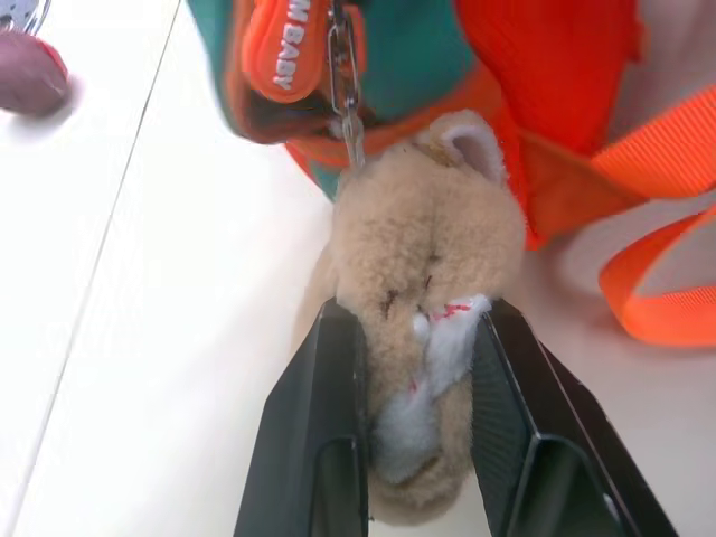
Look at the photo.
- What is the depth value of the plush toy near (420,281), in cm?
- Approximately 8.2 centimeters.
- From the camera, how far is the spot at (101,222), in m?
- The camera is 0.315 meters from the spot at (101,222).
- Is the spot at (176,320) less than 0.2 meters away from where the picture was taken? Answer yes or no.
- no
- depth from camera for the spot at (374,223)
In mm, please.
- Depth: 84 millimeters.
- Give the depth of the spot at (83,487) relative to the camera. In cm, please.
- Around 23.8 centimeters.
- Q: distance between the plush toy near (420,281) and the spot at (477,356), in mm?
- Best guess: 17 millimeters.
